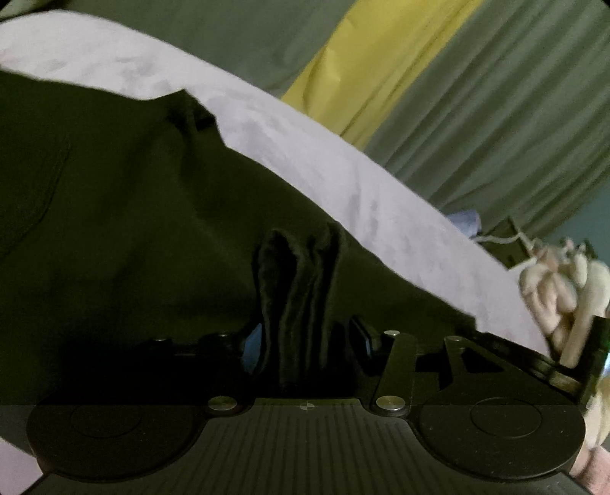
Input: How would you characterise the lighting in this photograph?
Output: The lighting is fairly dim, leaving the dark fabric and the gripper in deep shadow.
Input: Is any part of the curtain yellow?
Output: Yes, one section is yellow.
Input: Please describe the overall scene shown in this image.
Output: A black gripper in the foreground is positioned at a dark green cloth, part of which stands up in a fold between its fingers. The cloth is spread over a pale, pinkish-lilac surface that resembles a bed. Grey-green and yellow curtains hang in the background, and some pale, plush-looking items are visible at the right.
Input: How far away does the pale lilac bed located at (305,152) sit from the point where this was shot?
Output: 34.0 cm
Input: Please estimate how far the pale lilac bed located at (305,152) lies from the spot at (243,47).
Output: 86.0 cm
